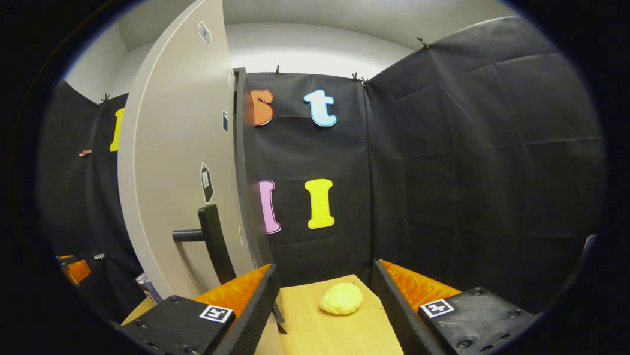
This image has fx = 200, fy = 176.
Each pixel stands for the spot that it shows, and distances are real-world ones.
**Question:** How far do you reckon the spot at pixel [406, 153] is from the spot at pixel [426, 117]? Tell me briefly.
**Answer:** Around 25.8cm, point to point.

**Question:** Which one is less deep in the scene, the spot at pixel [426, 117] or the spot at pixel [382, 157]? Answer in a sentence.
**Answer:** The spot at pixel [426, 117] is the nearer one.

**Question:** The spot at pixel [406, 153] is how far from the camera? Answer in a sentence.
**Answer:** It's about 95.7cm away.

**Question:** From this vantage point, how far off is the spot at pixel [241, 65]? Tell me briefly.
**Answer:** 103.9cm or so.

**Question:** For this image, determine the depth of the spot at pixel [472, 269]. Tell me briefly.
**Answer:** Roughly 50.8cm from the viewpoint.

